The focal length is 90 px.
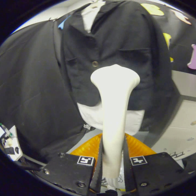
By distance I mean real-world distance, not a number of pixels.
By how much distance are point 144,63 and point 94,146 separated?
26.8 centimetres

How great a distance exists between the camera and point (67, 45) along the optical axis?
30.6cm

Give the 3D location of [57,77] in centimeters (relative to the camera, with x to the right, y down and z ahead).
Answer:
(-49.2, -26.9, 94.9)

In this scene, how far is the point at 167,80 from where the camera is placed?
20.4 cm

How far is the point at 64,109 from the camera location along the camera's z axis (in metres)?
1.135

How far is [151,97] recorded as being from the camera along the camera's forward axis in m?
0.254

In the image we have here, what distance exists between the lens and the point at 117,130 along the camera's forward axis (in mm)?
116

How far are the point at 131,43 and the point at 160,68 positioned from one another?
131 mm

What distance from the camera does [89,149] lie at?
0.294ft

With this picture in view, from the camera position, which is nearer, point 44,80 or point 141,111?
point 141,111

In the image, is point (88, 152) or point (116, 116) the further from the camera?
point (116, 116)

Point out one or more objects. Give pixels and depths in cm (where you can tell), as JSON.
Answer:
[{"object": "small white stand", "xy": [12, 144]}, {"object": "round button", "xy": [94, 64], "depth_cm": 28.6}, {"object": "garment steamer", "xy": [114, 108], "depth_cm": 13.1}, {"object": "dark shirt", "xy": [114, 54], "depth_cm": 23.6}, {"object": "white undershirt", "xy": [133, 121], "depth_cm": 30.3}]

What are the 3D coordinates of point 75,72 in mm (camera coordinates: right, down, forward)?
(-99, -124, 352)

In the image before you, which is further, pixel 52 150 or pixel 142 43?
pixel 52 150

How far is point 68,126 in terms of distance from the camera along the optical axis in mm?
1238

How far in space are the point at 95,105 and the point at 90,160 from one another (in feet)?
0.989

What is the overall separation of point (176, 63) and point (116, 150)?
801 mm

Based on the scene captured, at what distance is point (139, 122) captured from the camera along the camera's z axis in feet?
0.977
